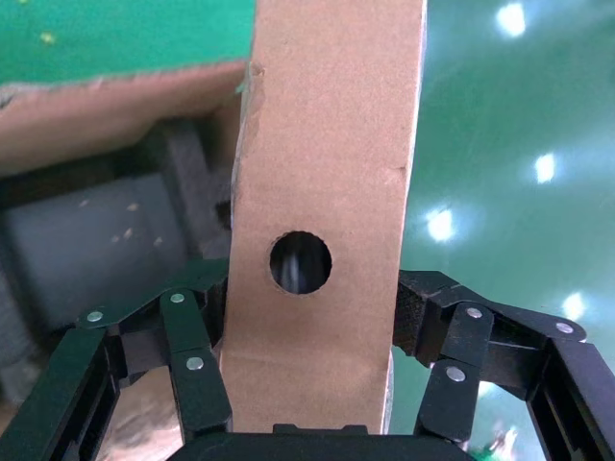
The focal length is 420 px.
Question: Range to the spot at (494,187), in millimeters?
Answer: around 805 millimeters

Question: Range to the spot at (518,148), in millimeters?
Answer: around 827 millimeters

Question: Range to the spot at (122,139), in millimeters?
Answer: around 508 millimeters

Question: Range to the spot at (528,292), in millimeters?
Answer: around 853 millimeters

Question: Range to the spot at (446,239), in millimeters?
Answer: around 764 millimeters

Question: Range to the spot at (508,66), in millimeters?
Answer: around 807 millimeters

